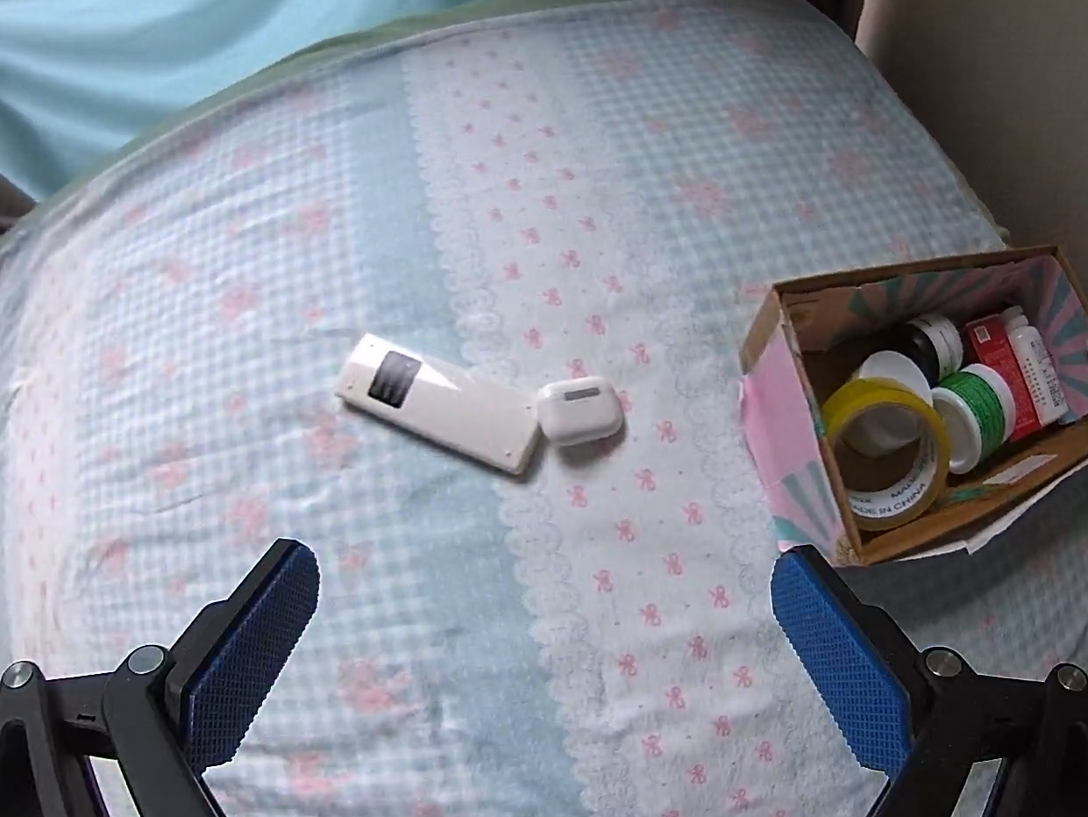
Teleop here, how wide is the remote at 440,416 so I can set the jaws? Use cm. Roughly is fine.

6 centimeters

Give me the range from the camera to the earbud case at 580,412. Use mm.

364 millimeters

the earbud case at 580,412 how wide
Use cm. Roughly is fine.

6 centimeters

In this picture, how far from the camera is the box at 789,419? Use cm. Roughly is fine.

30 centimeters

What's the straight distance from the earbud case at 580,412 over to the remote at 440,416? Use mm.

99 millimeters

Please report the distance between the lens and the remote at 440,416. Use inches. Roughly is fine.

15 inches

